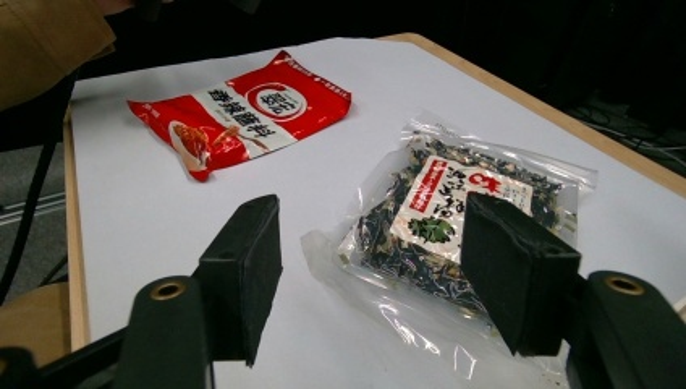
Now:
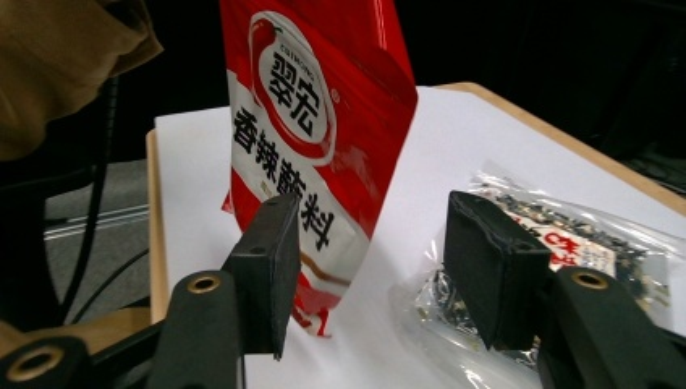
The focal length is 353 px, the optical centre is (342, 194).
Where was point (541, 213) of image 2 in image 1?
[468, 155]
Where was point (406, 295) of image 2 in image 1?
[327, 243]
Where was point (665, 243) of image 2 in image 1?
[578, 176]
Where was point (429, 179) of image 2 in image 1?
[362, 129]
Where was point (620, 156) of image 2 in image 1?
[567, 105]
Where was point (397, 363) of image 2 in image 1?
[319, 308]
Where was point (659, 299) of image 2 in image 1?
[567, 225]
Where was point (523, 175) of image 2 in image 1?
[456, 121]
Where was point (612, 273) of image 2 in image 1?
[528, 206]
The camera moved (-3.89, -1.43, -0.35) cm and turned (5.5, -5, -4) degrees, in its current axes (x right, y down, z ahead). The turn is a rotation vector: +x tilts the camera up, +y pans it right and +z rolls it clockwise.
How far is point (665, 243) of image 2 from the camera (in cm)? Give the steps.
Same point in image 1: (578, 176)
Lens distortion: small
Corrected for the turn = (578, 176) rotated by (-5.5, 5, 4) degrees = (626, 229)
Shift in x = 626 − 665 = -39 px
Pixels from centre = 626 − 342 = 284 px
Depth = (focal length × move right − pixels from centre × move ahead) / shift = (353 × (-3.89) − 284 × (-0.35)) / (-39) = (-1373.17 − (-99.4)) / (-39) = -1273.77 / (-39) = 32.7 cm
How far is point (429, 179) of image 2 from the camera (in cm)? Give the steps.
Same point in image 1: (362, 129)
Lens distortion: small
Corrected for the turn = (362, 129) rotated by (-5.5, 5, 4) degrees = (396, 166)
Shift in x = 396 − 429 = -33 px
Pixels from centre = 396 − 342 = 54 px
Depth = (focal length × move right − pixels from centre × move ahead) / shift = (353 × (-3.89) − 54 × (-0.35)) / (-33) = (-1373.17 − (-18.9)) / (-33) = -1354.27 / (-33) = 41.0 cm
